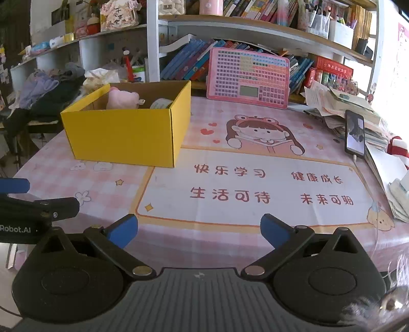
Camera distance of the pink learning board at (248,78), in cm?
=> Around 64.0 cm.
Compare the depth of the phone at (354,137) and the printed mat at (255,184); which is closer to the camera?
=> The printed mat is nearer.
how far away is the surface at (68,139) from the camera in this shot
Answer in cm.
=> Its depth is about 33.9 cm.
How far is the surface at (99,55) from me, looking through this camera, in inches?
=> Around 32.1 in.
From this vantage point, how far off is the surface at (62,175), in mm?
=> Roughly 332 mm from the viewpoint.
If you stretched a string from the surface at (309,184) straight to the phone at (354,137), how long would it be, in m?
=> Looks like 0.291 m.
